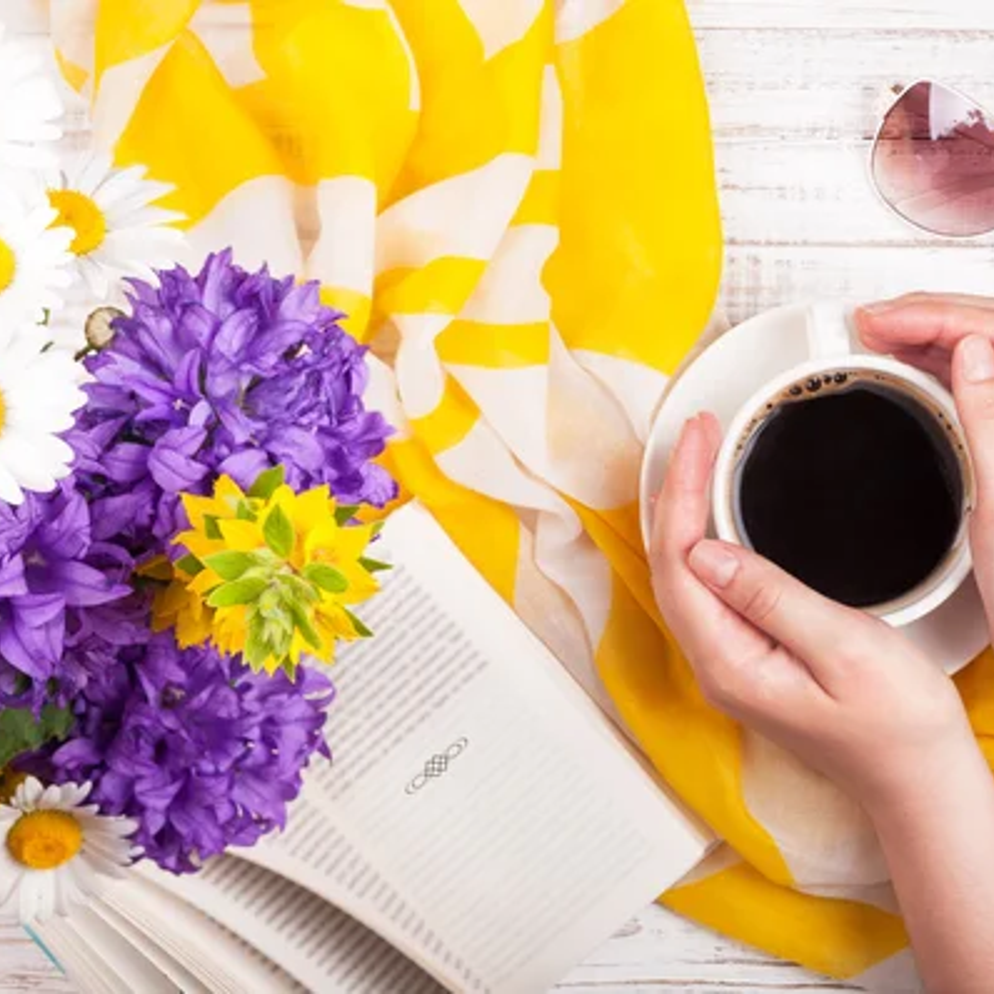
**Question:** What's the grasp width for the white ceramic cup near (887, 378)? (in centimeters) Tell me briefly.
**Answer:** Just about 9.4 cm.

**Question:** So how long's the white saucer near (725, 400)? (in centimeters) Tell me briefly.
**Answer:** About 14.4 cm, I think.

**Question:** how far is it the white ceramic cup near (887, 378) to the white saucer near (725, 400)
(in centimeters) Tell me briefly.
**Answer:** My estimate is 6.0 cm.

